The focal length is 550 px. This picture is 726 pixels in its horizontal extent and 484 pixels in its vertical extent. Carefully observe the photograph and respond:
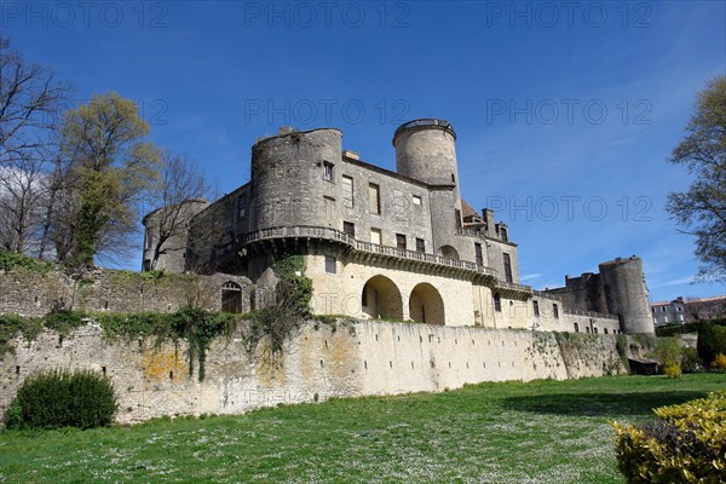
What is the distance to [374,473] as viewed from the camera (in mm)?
11125

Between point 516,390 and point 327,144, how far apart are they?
18803 mm

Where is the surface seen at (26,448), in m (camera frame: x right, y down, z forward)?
(-9.79, 5.99, 16.08)

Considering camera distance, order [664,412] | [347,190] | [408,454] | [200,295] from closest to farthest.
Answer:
[664,412]
[408,454]
[200,295]
[347,190]

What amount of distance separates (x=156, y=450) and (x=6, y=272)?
12.1 m

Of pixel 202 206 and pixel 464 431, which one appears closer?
pixel 464 431

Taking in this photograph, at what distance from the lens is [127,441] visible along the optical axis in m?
16.4

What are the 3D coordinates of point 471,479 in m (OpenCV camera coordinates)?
(2.01, 4.41, 10.27)

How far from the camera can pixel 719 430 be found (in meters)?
6.02

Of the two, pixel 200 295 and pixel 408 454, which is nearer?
pixel 408 454

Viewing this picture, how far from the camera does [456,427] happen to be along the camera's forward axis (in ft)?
56.7

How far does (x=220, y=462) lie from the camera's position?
1282cm

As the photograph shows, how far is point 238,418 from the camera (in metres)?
22.3

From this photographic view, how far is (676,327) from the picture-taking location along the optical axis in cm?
7700

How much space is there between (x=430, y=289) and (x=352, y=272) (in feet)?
25.1

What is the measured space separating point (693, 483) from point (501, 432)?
10388mm

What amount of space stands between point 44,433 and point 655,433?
60.9 feet

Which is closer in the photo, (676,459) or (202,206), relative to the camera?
(676,459)

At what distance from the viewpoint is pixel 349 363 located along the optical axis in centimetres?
2864

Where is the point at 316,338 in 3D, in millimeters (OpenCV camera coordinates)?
(-2357, 4866, 28000)

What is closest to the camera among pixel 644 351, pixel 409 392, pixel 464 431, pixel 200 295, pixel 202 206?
pixel 464 431

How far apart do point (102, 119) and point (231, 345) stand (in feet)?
55.8

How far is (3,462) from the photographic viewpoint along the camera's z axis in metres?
13.5
